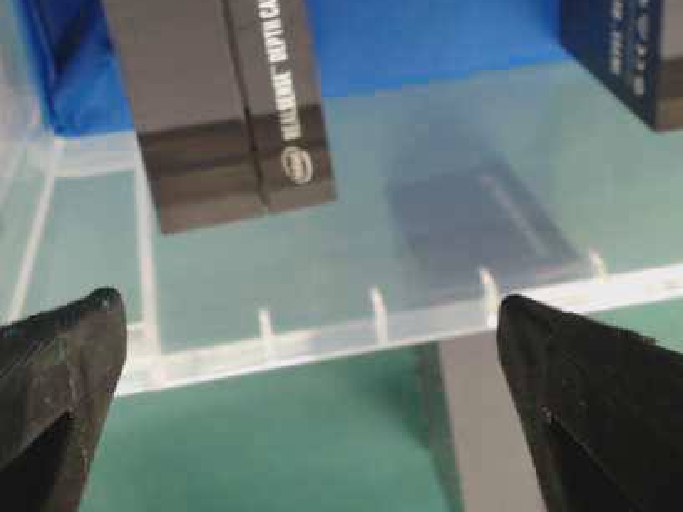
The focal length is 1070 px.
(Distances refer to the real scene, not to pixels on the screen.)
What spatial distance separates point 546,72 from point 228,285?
166 mm

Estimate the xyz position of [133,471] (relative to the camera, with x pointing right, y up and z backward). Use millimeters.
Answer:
(-96, -99, -485)

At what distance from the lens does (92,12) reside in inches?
14.26

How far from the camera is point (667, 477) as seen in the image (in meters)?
0.103

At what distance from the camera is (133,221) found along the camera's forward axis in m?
0.335

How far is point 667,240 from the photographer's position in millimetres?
300

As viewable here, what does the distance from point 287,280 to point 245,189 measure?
0.031m

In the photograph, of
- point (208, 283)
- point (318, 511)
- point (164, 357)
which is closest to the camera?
point (164, 357)

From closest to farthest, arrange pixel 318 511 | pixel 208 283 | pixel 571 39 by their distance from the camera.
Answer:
pixel 208 283 → pixel 571 39 → pixel 318 511

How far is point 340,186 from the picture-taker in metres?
0.340

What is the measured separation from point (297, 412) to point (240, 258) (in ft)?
0.623

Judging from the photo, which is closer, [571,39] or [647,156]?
[647,156]

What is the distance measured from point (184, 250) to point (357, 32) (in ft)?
0.382

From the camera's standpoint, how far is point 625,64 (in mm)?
330

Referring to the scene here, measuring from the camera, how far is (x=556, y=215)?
1.042 feet

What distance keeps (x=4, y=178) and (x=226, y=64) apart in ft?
0.247

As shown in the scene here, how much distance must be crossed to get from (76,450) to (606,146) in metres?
0.252

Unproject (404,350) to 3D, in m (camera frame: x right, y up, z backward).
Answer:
(0.028, -0.043, -0.479)

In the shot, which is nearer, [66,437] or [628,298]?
[66,437]

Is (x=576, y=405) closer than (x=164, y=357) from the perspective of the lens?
Yes

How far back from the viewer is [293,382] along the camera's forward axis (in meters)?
0.477

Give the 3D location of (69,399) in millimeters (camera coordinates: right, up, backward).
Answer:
(-36, -19, -138)

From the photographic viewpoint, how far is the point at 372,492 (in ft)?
1.687
